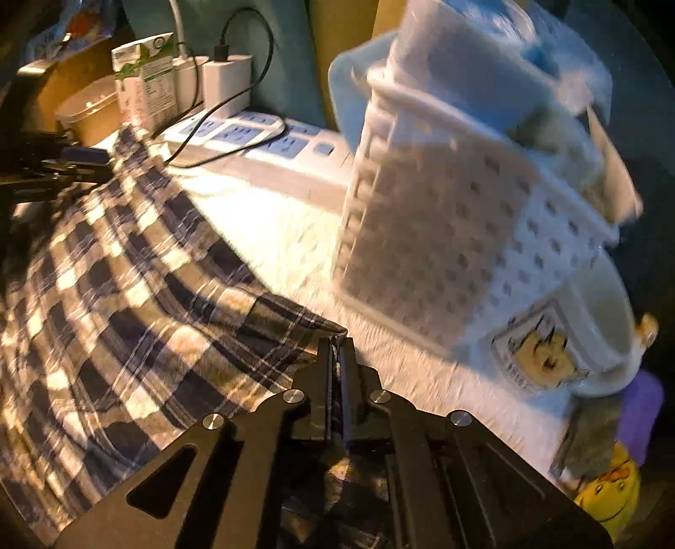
- more remote of point (179, 196) and point (411, 341): point (179, 196)
- point (362, 298)/point (144, 205) closer to camera: point (362, 298)
- range to point (219, 126): 0.172 m
- depth reading for point (298, 160): 0.164 m
- point (336, 211) observed depth: 0.162 m
- point (179, 196) ↔ point (336, 211) distance: 0.116 m
